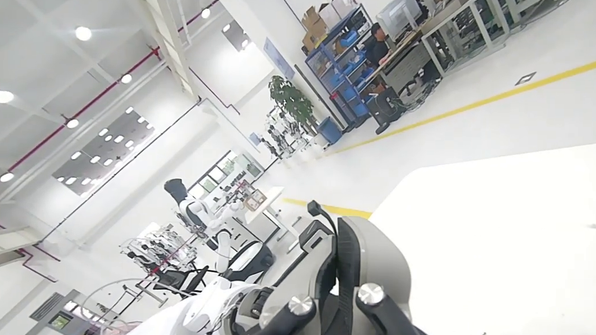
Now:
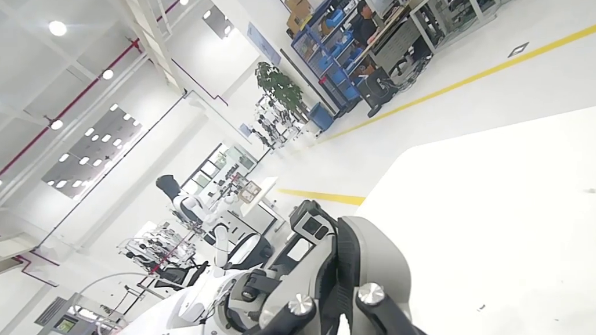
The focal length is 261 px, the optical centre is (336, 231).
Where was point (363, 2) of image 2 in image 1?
[377, 25]
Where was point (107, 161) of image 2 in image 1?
[118, 161]
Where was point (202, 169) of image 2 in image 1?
[209, 174]
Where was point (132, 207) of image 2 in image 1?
[137, 207]
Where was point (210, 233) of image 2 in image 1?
[213, 238]
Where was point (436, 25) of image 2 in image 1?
[446, 50]
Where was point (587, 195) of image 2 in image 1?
[589, 230]
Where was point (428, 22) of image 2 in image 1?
[439, 47]
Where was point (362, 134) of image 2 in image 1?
[369, 150]
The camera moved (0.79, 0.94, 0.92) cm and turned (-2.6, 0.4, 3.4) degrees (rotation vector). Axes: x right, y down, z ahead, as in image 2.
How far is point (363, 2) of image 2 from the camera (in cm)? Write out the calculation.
Match in image 1: (377, 25)
Lens distortion: small
Corrected for the turn = (377, 25) rotated by (2.6, -0.4, -3.4) degrees = (364, 3)
Parallax in x = 364 - 363 = 1 px, too small to triangulate
Estimated depth ≈ 362.1 cm
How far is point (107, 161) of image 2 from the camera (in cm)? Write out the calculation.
Match in image 1: (118, 161)
Lens distortion: small
Corrected for the turn = (118, 161) rotated by (2.6, -0.4, -3.4) degrees = (108, 161)
Parallax in x = 108 - 107 = 1 px, too small to triangulate
Estimated depth ≈ 546.0 cm
